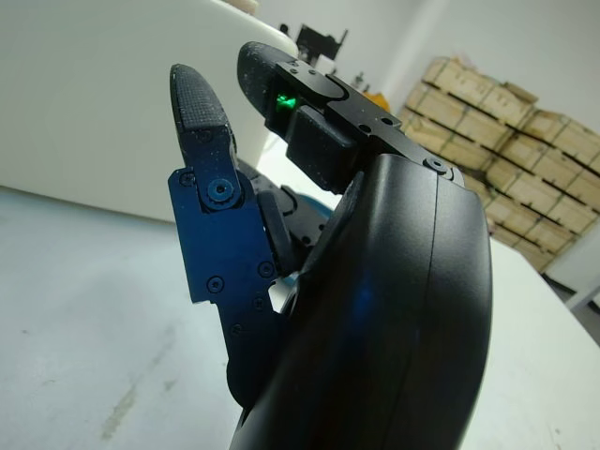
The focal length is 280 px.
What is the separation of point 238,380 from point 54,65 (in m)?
0.192

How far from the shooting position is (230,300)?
2.76 inches

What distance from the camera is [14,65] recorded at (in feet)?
0.485

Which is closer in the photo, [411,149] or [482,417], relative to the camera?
[411,149]

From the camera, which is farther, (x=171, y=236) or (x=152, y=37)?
(x=171, y=236)

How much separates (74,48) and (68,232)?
4.43 inches

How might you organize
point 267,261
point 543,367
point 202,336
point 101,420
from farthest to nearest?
point 543,367 → point 202,336 → point 101,420 → point 267,261

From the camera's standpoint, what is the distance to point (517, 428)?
21.5 centimetres

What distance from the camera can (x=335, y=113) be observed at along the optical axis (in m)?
0.089

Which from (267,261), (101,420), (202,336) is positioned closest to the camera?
(267,261)

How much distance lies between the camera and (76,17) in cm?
14.3

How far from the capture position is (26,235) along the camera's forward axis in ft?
0.567

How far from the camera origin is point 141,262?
0.632 ft

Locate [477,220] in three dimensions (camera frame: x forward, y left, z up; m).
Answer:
(0.066, -0.044, 0.000)

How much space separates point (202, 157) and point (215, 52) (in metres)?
0.130

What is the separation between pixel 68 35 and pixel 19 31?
24mm

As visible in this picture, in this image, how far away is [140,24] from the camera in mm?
152

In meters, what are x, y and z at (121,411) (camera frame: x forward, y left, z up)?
(0.125, 0.076, -0.086)

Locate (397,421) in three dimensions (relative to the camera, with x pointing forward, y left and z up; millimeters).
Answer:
(45, -17, -32)

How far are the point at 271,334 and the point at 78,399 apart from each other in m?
0.115

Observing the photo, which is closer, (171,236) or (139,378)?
(139,378)

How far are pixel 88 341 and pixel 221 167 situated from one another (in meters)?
0.132

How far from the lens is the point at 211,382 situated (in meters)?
0.150
